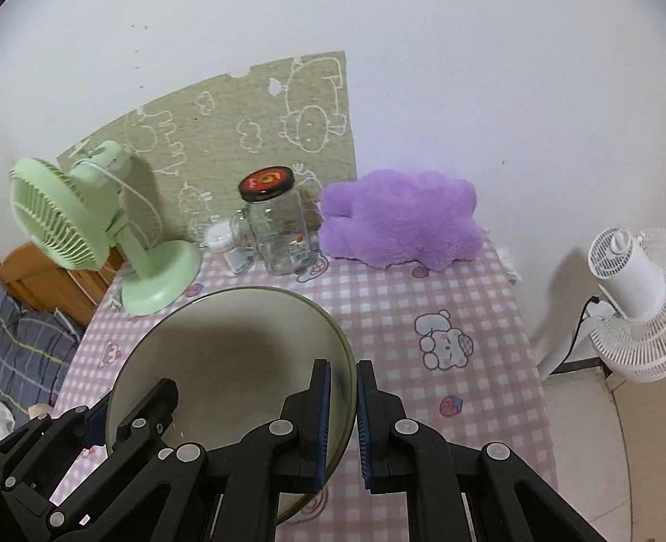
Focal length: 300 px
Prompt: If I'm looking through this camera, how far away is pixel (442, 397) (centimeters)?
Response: Roughly 26.8 cm

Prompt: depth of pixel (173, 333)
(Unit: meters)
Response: Roughly 0.143 m

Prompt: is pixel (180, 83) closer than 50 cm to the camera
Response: Yes

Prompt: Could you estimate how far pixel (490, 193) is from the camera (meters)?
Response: Roughly 0.417 m

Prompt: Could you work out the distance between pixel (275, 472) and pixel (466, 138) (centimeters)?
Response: Roughly 43.7 cm

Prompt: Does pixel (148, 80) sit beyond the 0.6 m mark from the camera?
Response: No

